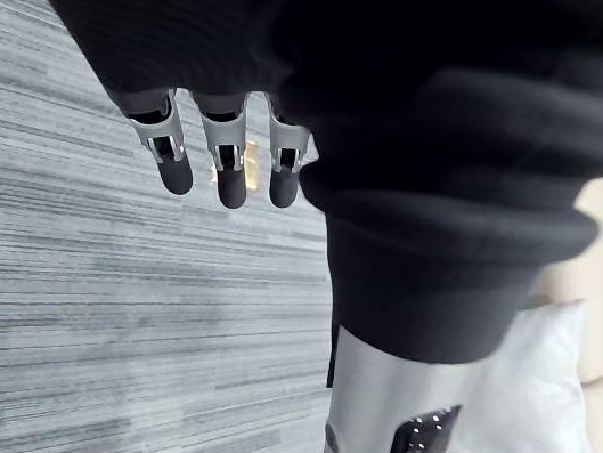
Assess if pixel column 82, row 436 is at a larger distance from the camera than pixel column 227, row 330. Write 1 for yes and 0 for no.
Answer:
0
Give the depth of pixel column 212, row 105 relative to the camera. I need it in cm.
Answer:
12.3 centimetres
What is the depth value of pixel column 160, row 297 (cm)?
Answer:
54.0 centimetres
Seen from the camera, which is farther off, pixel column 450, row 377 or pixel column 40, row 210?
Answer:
pixel column 40, row 210
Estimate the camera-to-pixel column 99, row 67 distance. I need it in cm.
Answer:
8.3 centimetres
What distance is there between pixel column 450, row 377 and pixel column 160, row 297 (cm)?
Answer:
54.4 centimetres
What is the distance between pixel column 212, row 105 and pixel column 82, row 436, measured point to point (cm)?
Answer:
53.4 centimetres
